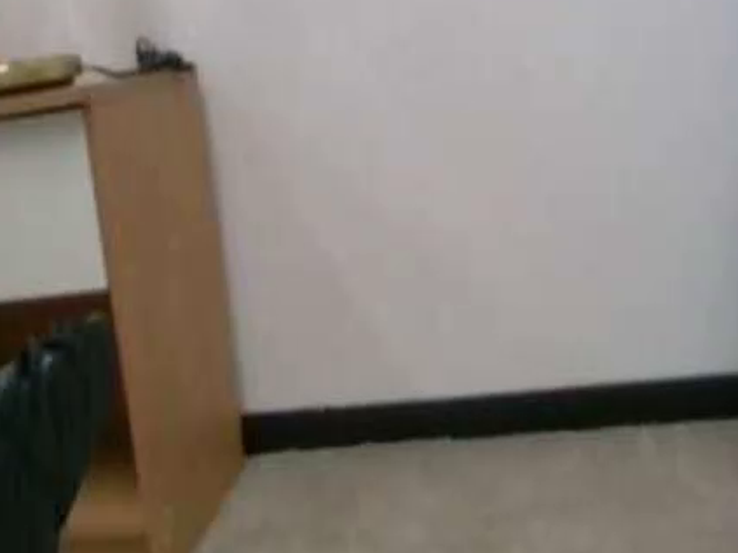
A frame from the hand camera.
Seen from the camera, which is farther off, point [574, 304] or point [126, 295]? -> Probably point [574, 304].
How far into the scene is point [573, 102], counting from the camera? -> That's 114.6 cm.
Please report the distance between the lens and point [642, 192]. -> It's 114.7 cm away.
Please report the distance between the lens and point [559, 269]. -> 118.2 cm, roughly.
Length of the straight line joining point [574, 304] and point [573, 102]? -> Looks like 20.9 cm.
